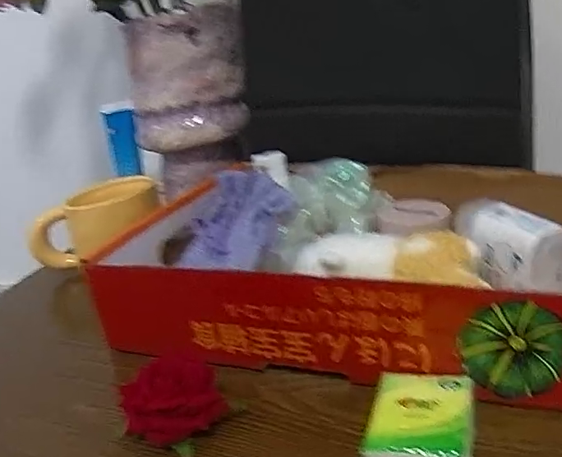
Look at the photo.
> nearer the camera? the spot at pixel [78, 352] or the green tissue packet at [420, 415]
The green tissue packet at [420, 415].
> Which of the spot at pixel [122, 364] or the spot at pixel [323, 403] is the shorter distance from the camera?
The spot at pixel [323, 403].
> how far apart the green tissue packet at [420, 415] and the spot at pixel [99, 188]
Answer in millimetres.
450 mm.
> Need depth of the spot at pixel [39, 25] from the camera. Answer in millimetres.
827 mm.
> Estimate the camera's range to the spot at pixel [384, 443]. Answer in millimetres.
262 mm.
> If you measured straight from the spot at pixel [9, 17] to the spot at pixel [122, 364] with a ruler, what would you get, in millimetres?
694 mm.
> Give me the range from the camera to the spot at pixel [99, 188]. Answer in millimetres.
621 mm.
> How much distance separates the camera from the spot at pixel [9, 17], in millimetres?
852 mm.
